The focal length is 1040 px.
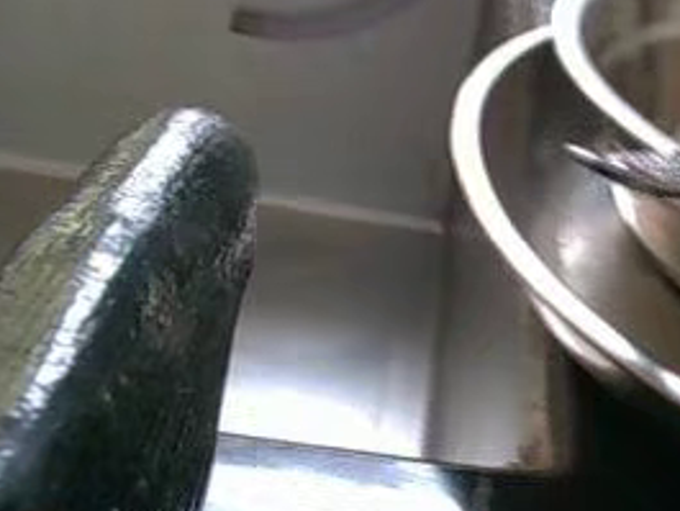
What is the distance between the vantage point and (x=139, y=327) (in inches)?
2.81

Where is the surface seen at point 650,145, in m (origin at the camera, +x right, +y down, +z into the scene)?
(0.054, -0.020, 0.175)

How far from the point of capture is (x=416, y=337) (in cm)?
56.0

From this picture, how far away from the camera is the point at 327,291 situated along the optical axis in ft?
1.946

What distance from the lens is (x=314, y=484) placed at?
0.168m

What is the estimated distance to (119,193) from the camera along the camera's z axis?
80 millimetres

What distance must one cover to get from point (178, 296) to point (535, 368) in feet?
0.428

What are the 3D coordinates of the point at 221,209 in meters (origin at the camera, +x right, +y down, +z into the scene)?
(-0.010, -0.004, 0.088)

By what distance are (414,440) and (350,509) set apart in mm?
344

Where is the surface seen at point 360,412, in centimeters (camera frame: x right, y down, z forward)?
(1.2, 7.6, 52.8)

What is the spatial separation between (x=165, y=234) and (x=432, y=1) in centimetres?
49.8

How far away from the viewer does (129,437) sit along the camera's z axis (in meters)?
0.069

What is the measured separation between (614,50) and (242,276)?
0.151 metres

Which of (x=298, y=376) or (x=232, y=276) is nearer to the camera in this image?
(x=232, y=276)

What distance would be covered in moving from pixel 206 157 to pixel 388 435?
43.2cm

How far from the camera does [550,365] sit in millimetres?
195

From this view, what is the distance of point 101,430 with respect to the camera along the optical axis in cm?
6.6

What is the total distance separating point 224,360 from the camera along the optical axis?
0.090 metres

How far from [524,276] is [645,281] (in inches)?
2.32
